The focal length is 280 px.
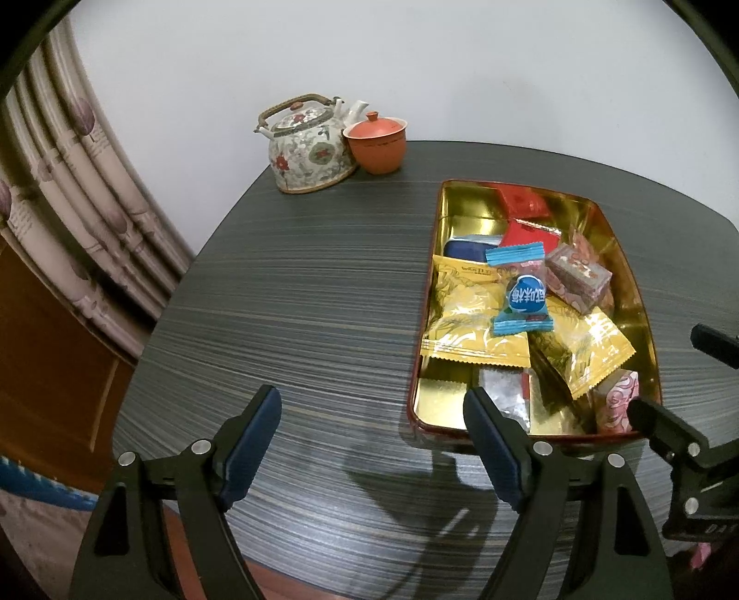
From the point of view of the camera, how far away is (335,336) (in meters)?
0.236

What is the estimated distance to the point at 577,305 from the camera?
159 mm

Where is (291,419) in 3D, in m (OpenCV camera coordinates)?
(-0.060, 0.081, 0.200)

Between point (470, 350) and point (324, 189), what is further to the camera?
point (324, 189)

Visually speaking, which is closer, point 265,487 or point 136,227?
point 265,487

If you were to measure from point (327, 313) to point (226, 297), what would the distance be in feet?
0.423

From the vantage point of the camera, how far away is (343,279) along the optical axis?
27.1 cm

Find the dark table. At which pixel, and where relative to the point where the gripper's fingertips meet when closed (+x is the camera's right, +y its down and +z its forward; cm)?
(300, 300), offset (-6.5, -4.6, 13.5)

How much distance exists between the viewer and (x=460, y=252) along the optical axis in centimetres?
23.9

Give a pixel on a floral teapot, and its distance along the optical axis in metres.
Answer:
[310,148], 0.330 metres

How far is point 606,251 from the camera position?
0.659ft

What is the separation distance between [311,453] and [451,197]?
0.269 meters

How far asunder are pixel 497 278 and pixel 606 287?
0.280ft

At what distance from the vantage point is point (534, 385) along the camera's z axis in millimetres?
180

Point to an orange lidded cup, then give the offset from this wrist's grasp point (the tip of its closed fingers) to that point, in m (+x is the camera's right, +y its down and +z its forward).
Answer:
[377, 143], offset (0.009, -0.253, 0.191)

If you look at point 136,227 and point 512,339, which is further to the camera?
point 136,227

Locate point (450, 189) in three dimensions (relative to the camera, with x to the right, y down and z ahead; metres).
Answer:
(0.082, -0.125, 0.262)

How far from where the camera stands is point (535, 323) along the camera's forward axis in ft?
0.538

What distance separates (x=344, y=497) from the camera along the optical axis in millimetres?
161

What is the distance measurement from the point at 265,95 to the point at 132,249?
23.80 inches
